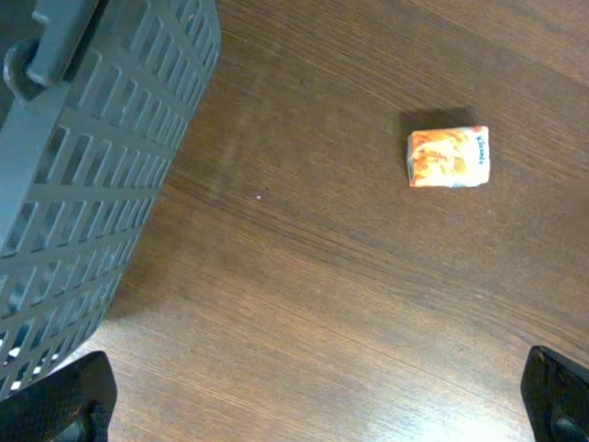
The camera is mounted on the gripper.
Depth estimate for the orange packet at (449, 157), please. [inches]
15.2 inches.

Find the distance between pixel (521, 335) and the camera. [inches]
16.3 inches.

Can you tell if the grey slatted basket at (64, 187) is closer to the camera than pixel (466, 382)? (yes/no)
Yes.

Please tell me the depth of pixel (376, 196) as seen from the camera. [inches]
16.4 inches.

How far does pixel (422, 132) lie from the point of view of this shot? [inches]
15.5 inches.

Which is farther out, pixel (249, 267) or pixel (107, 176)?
Pixel (249, 267).

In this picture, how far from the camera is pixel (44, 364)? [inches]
12.1 inches.

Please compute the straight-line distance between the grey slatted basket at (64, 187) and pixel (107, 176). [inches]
2.1 inches.

